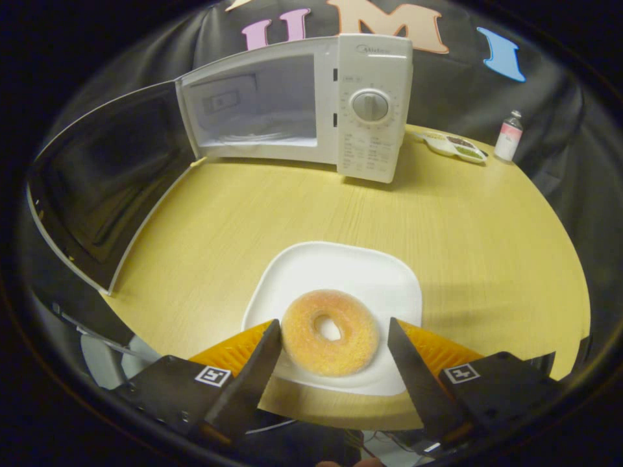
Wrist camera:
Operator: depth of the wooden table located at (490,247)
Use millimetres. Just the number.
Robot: 198
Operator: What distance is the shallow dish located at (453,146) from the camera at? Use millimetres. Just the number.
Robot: 374
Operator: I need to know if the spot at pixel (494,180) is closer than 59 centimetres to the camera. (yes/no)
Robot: yes
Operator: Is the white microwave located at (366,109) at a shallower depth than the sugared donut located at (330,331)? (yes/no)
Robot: no
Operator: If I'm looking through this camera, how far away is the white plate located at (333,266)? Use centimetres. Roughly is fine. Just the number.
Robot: 20
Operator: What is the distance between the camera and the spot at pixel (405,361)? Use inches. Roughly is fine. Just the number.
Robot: 4
